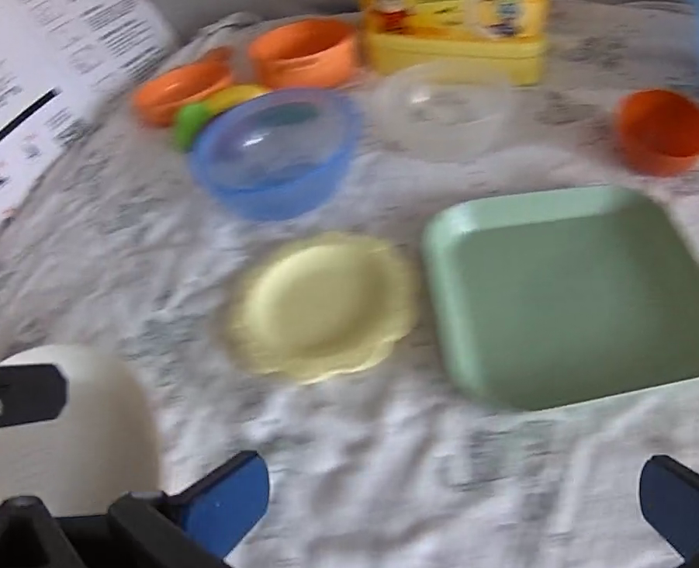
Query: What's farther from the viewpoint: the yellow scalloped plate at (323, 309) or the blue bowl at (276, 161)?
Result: blue bowl
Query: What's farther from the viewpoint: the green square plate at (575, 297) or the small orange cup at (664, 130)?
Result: small orange cup
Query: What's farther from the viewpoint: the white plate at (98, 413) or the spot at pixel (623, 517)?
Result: white plate at (98, 413)
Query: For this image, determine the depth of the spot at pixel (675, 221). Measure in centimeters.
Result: 28.4
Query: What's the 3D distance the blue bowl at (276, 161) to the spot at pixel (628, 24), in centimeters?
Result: 33.5
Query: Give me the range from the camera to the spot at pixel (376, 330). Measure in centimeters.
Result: 27.8
